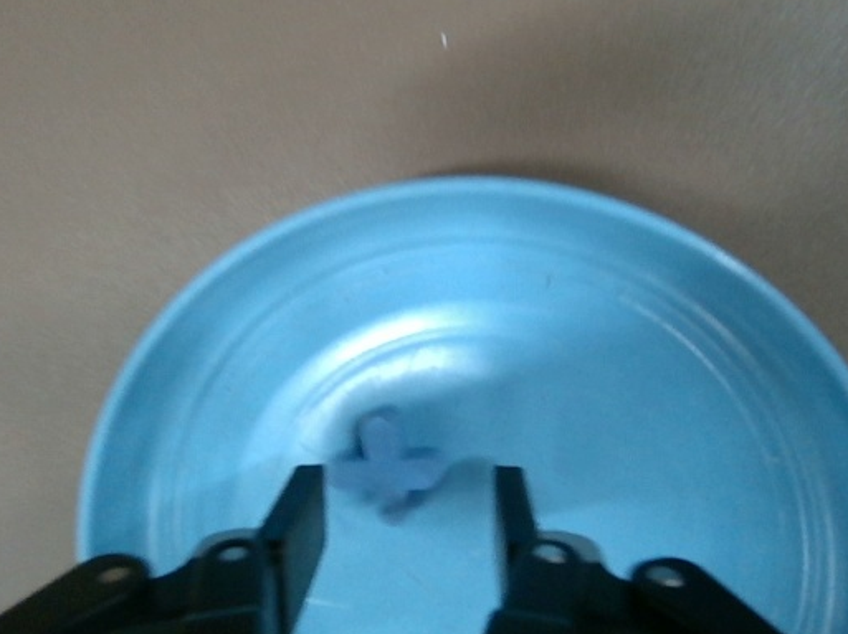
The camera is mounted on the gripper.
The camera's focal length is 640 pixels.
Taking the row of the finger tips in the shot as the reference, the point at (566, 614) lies below it.
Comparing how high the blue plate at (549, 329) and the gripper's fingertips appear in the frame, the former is higher.
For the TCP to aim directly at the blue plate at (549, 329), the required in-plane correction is 3.6 cm to the right and 5.1 cm up.
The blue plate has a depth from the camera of 16.0 cm.
